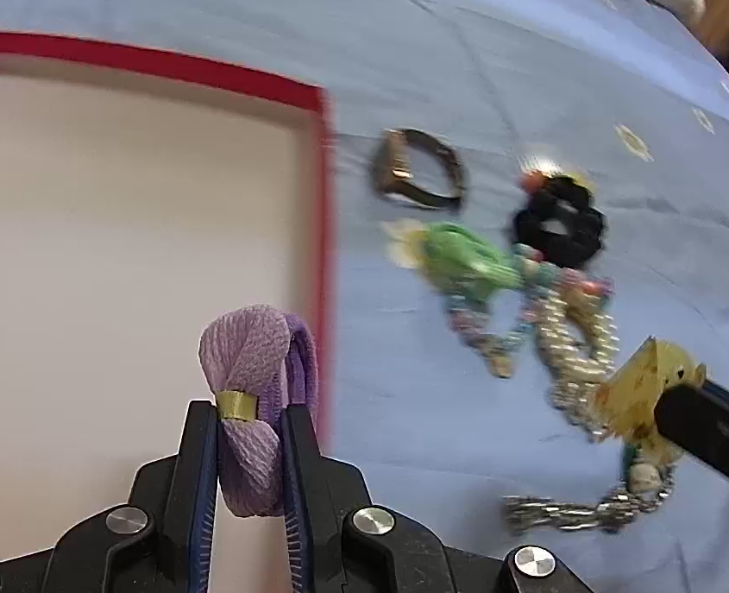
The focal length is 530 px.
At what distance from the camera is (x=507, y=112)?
405 mm

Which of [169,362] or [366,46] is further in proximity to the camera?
[366,46]

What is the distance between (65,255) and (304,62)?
0.222m

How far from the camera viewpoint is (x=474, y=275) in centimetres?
26.8

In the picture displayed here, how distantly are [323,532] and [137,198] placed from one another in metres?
0.205

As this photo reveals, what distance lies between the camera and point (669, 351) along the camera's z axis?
0.544 ft

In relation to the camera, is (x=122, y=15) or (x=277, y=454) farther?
(x=122, y=15)

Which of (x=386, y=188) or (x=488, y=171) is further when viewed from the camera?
(x=488, y=171)

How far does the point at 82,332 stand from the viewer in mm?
189

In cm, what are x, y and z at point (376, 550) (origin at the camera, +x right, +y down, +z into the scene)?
(0.3, 3.8, 7.4)

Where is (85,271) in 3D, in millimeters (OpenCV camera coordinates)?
(-118, -11, 204)

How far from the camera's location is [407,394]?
23.1 centimetres

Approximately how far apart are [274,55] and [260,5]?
0.074 metres

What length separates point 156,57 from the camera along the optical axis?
0.268 meters

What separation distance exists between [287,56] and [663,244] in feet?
1.093

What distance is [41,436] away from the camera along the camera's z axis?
0.161 meters

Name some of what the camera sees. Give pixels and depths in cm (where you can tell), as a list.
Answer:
- clip (647, 394): 16.2 cm
- purple hair tie (250, 381)
- watch (418, 170): 32.3 cm

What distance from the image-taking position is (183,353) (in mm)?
202
